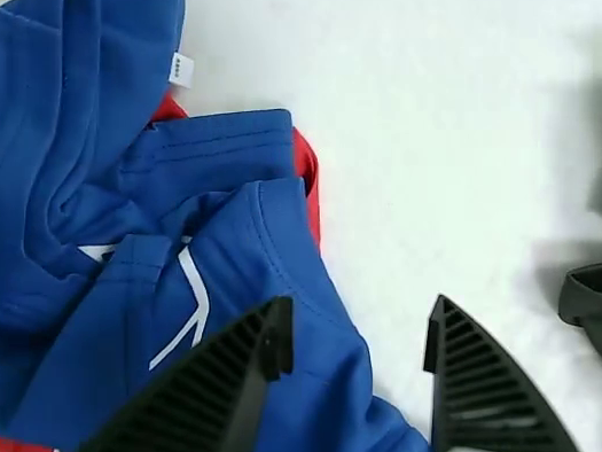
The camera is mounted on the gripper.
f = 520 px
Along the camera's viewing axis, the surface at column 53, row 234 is 17 cm out.
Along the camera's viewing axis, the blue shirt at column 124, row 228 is 20 cm out.
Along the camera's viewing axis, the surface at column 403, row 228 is 22 cm out.
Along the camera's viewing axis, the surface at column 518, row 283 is 22 cm out.
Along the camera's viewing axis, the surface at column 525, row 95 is 22 cm out.
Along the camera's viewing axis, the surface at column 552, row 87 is 21 cm out.
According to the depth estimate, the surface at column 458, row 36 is 22 cm from the camera.
